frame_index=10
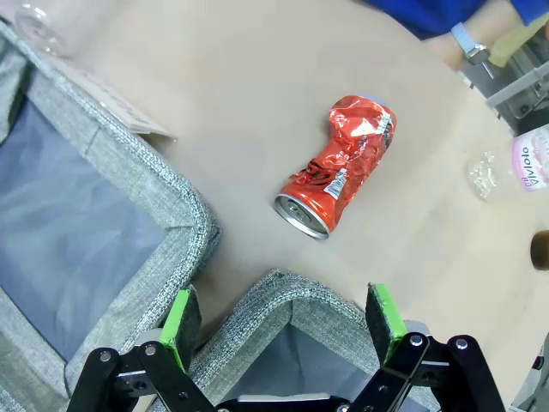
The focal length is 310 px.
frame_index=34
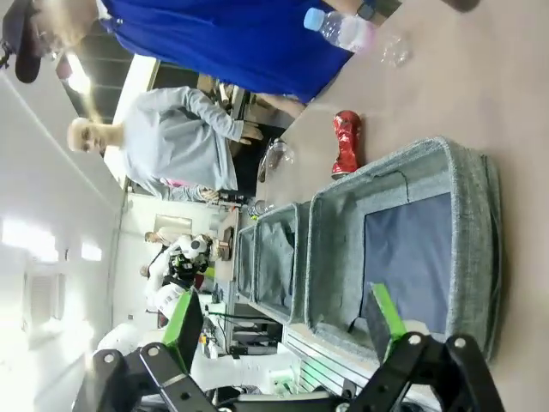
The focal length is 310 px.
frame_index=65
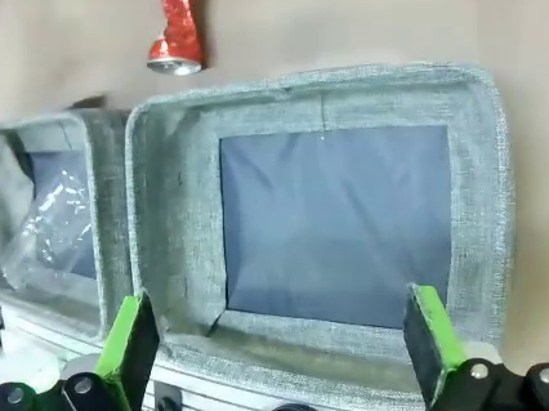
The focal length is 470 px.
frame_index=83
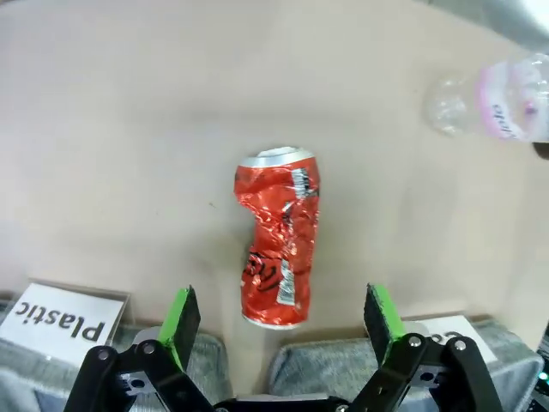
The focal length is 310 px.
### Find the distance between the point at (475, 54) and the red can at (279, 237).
0.263 m.

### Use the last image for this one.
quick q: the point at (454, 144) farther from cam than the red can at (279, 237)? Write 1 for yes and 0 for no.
1

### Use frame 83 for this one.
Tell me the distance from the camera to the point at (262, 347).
0.265 m.

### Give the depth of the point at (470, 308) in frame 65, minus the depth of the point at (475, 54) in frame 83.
0.091 m.

